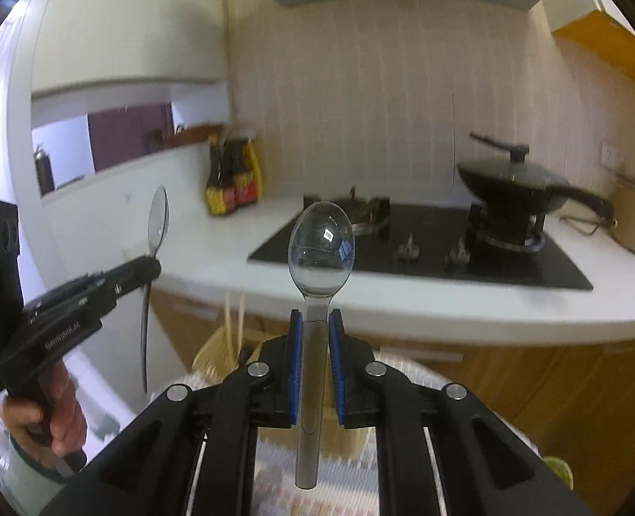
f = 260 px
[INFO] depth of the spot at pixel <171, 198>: 68 centimeters.
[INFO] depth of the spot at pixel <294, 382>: 8 centimeters.
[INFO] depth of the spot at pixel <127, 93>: 54 centimeters.
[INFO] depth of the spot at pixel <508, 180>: 38 centimeters.
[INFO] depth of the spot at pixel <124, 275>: 14 centimeters.
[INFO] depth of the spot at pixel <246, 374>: 7 centimeters.
